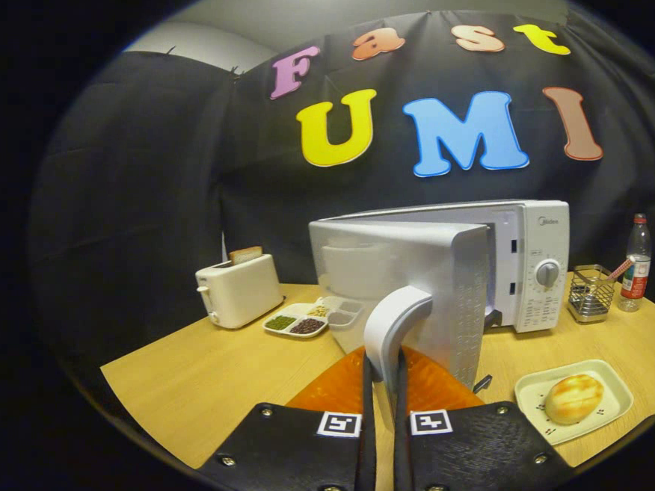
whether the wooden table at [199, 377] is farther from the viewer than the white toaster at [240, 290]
No
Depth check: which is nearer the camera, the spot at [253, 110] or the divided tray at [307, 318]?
The divided tray at [307, 318]
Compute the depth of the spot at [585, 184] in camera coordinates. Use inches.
14.2 in
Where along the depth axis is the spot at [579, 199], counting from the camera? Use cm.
38.0 cm
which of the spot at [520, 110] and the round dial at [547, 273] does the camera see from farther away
The spot at [520, 110]
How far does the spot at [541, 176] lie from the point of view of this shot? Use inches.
17.4 in
